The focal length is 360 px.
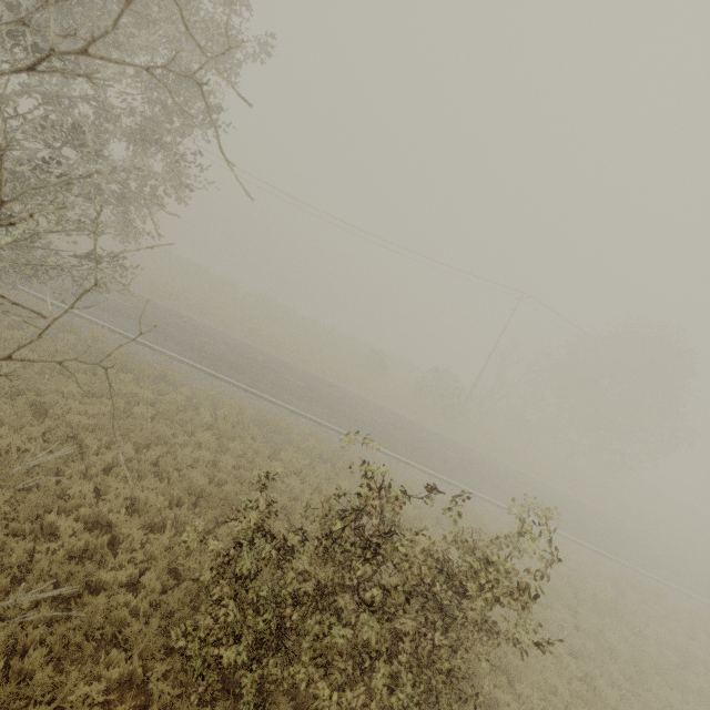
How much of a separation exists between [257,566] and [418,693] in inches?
128

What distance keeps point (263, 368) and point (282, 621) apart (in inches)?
604

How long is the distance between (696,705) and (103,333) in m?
24.2

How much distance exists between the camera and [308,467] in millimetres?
12648

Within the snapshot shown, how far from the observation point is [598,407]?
1236 inches

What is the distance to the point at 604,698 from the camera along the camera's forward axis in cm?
907

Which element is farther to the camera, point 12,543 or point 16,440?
point 16,440

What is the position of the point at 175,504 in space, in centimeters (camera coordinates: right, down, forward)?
(-461, 384, 912)

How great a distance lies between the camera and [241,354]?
20688 mm

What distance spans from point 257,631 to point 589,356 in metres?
32.4

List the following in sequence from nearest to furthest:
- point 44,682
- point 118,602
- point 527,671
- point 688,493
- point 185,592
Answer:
1. point 44,682
2. point 118,602
3. point 185,592
4. point 527,671
5. point 688,493

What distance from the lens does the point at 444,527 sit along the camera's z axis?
45.3ft

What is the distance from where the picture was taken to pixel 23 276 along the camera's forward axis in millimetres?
13148

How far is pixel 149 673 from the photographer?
5512mm

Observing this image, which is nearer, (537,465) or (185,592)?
(185,592)

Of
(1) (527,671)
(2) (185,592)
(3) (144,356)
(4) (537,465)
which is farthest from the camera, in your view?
(4) (537,465)

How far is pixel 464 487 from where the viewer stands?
58.4 ft

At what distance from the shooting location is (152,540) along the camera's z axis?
757 centimetres

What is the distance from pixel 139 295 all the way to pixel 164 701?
868 inches

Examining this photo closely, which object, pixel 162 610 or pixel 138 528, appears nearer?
pixel 162 610

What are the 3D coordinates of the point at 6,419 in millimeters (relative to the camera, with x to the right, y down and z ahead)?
(-8531, 1587, 8680)

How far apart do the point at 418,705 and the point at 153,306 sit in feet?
73.8

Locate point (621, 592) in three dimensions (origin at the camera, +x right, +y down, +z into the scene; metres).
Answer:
(11.57, 10.32, 15.40)
